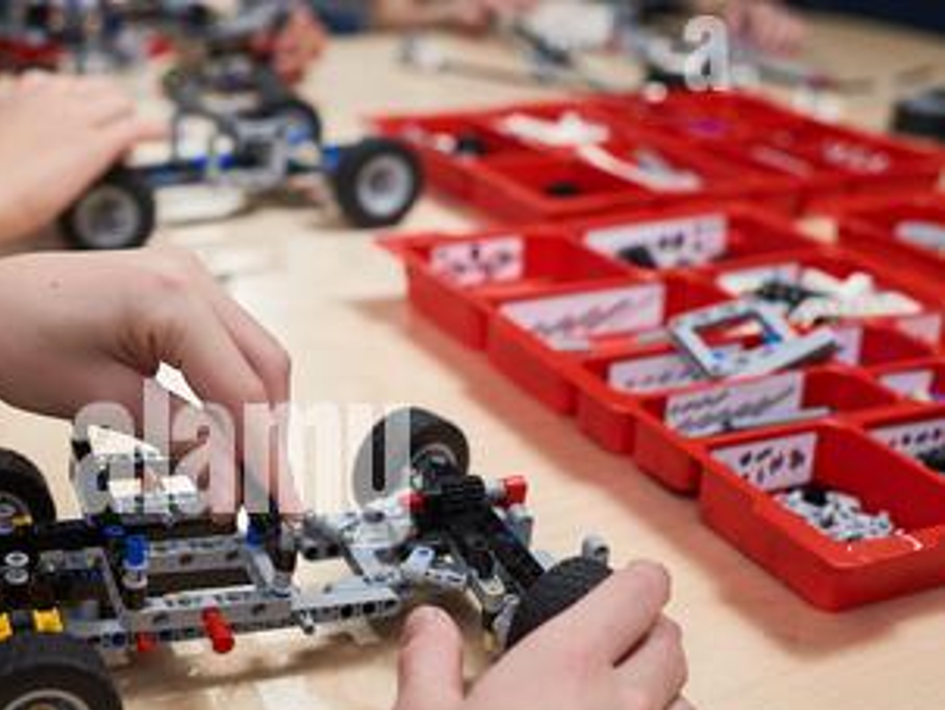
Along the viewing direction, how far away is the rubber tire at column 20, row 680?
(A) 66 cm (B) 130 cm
(A)

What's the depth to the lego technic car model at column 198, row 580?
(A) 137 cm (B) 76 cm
(B)

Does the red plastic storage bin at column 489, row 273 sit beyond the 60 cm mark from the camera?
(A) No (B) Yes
(B)

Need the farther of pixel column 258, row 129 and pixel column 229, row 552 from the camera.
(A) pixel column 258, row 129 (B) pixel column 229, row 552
(A)

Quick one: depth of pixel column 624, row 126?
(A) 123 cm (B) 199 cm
(A)

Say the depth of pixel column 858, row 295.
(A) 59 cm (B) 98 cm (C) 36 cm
(B)

